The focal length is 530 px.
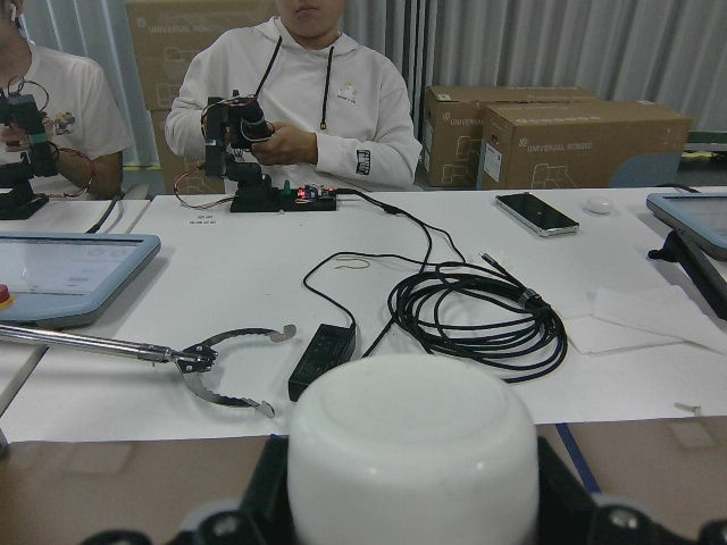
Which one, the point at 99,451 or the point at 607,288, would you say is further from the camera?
the point at 607,288

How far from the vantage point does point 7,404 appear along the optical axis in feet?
1.849

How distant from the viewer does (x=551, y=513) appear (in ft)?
0.421

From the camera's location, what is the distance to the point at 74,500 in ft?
1.255

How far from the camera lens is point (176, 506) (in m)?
0.379

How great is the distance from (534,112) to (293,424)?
2.736 metres

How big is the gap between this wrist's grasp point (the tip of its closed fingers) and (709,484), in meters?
0.360

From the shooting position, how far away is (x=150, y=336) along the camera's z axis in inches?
26.12

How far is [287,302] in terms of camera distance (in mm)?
733

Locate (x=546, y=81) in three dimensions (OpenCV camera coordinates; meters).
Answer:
(1.090, -1.153, 3.179)

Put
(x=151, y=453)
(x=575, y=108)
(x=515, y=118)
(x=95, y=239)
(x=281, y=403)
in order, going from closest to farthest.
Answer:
(x=151, y=453), (x=281, y=403), (x=95, y=239), (x=515, y=118), (x=575, y=108)

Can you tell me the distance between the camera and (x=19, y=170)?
0.963 metres

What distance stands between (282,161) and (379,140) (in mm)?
284

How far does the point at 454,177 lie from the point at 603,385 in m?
2.491

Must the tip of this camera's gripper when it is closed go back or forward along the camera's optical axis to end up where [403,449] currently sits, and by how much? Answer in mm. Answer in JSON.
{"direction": "back", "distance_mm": 51}

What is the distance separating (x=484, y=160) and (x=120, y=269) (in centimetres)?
234.0

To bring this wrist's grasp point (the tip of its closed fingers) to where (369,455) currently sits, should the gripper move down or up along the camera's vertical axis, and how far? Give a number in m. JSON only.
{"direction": "up", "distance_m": 0.020}

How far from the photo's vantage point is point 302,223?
0.943 metres

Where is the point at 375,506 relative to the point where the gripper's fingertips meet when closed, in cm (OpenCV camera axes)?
(-1.0, -1.1, -5.6)

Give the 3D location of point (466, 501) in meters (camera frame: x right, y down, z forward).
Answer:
(0.020, 0.045, 0.105)

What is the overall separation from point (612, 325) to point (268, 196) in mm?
621

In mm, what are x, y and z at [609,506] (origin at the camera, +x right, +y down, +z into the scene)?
(52, 50, 112)

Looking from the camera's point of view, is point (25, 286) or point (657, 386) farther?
point (25, 286)

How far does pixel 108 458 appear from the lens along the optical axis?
41.3 cm

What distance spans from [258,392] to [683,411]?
0.458 meters

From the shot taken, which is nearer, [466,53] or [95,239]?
[95,239]

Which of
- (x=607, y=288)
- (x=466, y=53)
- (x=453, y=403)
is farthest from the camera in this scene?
(x=466, y=53)
